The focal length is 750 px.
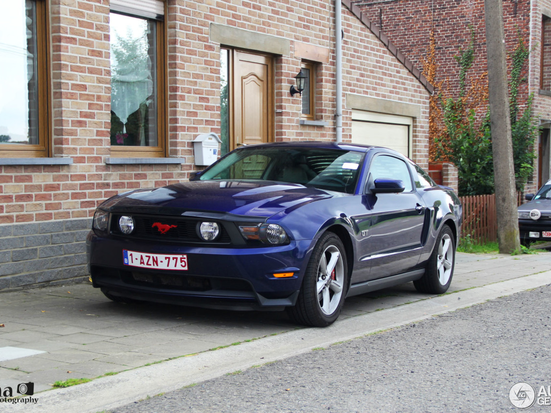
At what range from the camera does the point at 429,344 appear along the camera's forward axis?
18.6 ft

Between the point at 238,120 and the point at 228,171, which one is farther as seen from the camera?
the point at 238,120

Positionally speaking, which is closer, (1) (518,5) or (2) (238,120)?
(2) (238,120)

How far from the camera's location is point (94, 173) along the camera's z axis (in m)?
8.66

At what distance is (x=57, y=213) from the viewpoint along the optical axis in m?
8.15

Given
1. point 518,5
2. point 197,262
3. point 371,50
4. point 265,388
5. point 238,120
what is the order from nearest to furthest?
1. point 265,388
2. point 197,262
3. point 238,120
4. point 371,50
5. point 518,5

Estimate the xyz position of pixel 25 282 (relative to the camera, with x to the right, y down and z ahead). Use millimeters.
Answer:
(-2584, 791, 7714)

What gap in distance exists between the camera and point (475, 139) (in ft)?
62.4

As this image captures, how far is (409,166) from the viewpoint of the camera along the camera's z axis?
8.11 m

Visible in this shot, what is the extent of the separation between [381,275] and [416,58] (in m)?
17.9

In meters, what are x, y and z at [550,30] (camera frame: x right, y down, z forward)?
(8.49, -5.43, 23.16)

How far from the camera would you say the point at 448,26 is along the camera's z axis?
23232mm

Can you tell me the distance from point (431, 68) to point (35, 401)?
2117 cm

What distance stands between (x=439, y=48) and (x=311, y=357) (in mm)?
19904

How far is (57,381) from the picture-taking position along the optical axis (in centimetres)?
421

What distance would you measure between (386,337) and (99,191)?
14.0ft

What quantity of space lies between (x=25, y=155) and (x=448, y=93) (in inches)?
684

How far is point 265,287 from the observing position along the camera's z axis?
18.4 ft

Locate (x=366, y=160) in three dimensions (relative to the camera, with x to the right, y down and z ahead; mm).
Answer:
(867, -443, 7132)

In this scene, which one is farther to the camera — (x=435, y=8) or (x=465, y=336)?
(x=435, y=8)

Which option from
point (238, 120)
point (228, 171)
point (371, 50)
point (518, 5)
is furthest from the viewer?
point (518, 5)

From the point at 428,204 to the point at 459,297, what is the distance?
107cm

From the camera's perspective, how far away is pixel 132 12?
31.2 ft
